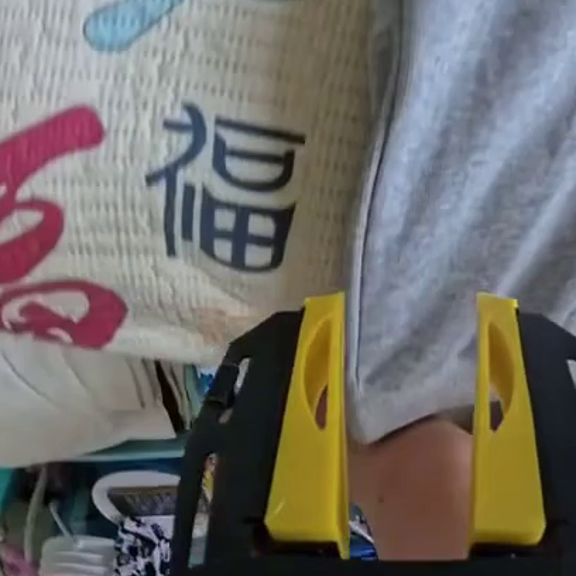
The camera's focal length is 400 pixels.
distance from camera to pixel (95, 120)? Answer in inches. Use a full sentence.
From the lens, pixel (95, 120) is about 8.6 inches away.

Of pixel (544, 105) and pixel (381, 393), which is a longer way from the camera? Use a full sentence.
Depth comparison of pixel (544, 105) and pixel (381, 393): the farther is pixel (381, 393).

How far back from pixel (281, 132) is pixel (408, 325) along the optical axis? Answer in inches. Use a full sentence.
Depth-wise, pixel (408, 325) exceeds pixel (281, 132) by 2.0 inches.

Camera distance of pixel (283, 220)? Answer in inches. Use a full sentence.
From the viewpoint of this photo, pixel (283, 220) is 10.2 inches away.

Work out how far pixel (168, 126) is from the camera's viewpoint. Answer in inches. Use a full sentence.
Relative to the camera, pixel (168, 126) sits at a depth of 8.9 inches.

